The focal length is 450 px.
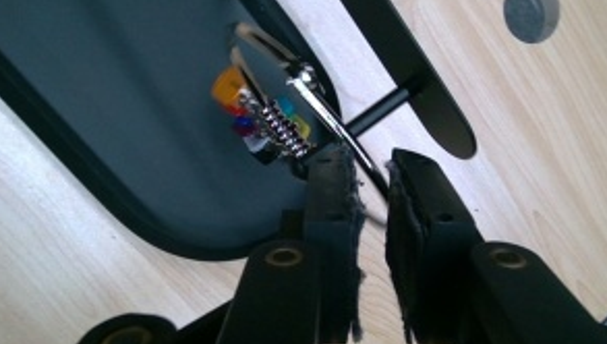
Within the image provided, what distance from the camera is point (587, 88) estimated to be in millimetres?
351

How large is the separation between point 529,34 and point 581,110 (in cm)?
7.7

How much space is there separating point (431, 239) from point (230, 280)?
25.8 centimetres

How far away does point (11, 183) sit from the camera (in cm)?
28.9

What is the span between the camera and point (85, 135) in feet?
0.953

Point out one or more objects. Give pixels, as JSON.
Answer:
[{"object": "ring wire", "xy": [336, 125]}]

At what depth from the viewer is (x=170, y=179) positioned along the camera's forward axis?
30.2cm

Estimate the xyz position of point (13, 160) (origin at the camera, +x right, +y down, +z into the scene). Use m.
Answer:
(-0.178, -0.007, 0.287)

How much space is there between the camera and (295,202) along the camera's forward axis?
316 millimetres

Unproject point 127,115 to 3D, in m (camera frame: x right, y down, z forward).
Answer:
(-0.112, -0.036, 0.294)

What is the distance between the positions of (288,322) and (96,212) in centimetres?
27.4

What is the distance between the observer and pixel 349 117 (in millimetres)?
319

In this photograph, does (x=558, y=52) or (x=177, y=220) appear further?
(x=558, y=52)

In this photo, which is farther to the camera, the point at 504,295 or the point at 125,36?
the point at 125,36

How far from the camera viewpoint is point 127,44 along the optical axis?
0.291m

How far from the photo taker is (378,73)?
12.64 inches

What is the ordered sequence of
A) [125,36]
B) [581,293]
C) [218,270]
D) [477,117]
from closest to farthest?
[125,36], [218,270], [477,117], [581,293]

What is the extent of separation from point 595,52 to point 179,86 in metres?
0.324
